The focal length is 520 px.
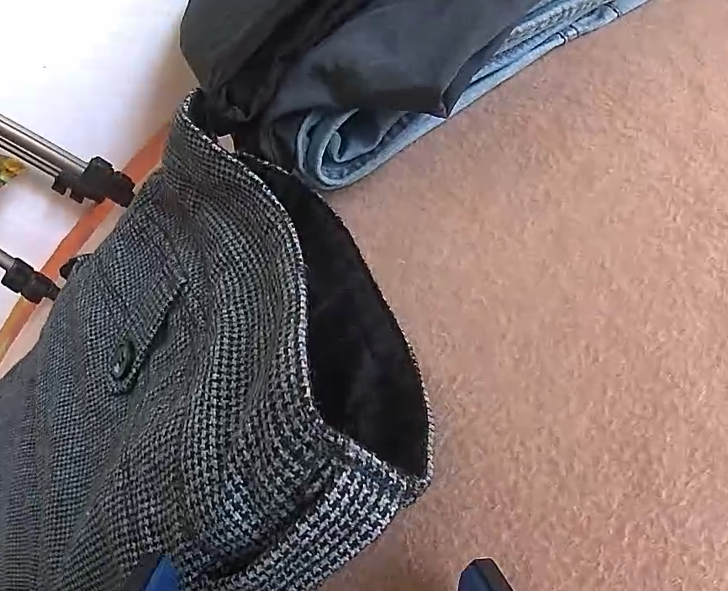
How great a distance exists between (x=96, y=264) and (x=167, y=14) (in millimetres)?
248

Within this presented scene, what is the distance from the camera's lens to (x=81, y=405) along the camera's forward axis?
0.704ft

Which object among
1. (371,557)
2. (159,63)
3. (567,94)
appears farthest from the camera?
(159,63)

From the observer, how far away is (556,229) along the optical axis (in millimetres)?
154

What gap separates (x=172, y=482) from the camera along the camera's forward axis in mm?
120

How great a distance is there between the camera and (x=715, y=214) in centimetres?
12.8

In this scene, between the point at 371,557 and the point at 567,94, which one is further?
the point at 567,94

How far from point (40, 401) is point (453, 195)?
23.9cm

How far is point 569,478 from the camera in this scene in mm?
114

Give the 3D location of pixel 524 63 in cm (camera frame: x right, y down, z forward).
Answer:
(6.8, -10.1, 19.7)

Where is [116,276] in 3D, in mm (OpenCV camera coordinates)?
(-120, -14, 236)

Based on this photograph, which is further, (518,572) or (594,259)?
(594,259)

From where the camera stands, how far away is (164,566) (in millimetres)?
94

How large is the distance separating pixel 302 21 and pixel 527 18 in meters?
0.085

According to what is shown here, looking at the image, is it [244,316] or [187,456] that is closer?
[187,456]

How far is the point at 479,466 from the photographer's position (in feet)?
0.421

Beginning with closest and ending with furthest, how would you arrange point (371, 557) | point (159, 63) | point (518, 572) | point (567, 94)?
point (518, 572) < point (371, 557) < point (567, 94) < point (159, 63)

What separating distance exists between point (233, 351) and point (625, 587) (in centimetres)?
11.6

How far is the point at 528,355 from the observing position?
0.138 metres

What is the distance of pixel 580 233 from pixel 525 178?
0.032 meters

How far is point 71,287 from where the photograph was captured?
0.850 ft

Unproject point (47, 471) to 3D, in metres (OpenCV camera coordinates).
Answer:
(-0.160, 0.082, 0.215)

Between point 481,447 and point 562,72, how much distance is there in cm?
15.5
